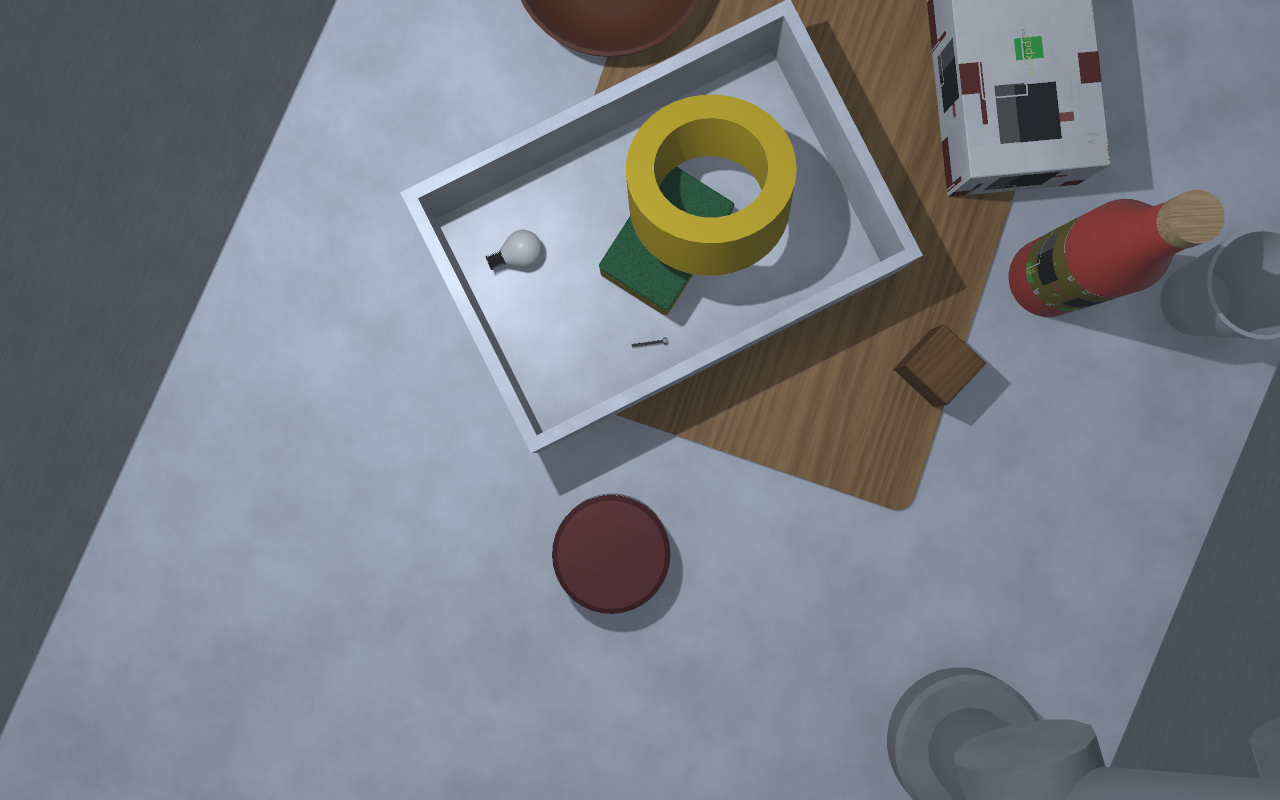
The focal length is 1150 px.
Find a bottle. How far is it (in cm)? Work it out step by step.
Location: (1110, 252)
Opposite edges: (1103, 204), (1131, 293)
Apparent size = √((1131 − 1103)² + (293 − 204)²) = 93 px
True size ≈ 5.8 cm
Depth = focal length × true size / apparent size = 1150 × 5.8 / 93 = 71.7 cm
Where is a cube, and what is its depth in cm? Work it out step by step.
Location: (939, 366)
Opposite edges: (917, 390), (962, 342)
Apparent size = √((962 − 917)² + (390 − 342)²) = 66 px
True size ≈ 4.6 cm
Depth = focal length × true size / apparent size = 1150 × 4.6 / 66 = 80.2 cm
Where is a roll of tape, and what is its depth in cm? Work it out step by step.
Location: (702, 138)
Opposite edges: (711, 95), (711, 275)
Apparent size = 275 − 95 = 180 px
True size ≈ 12.3 cm
Depth = focal length × true size / apparent size = 1150 × 12.3 / 180 = 78.6 cm
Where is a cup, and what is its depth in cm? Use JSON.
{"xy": [1233, 289], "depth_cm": 85.6}
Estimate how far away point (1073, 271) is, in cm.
74.6
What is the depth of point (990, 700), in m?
0.819
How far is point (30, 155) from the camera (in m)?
1.580
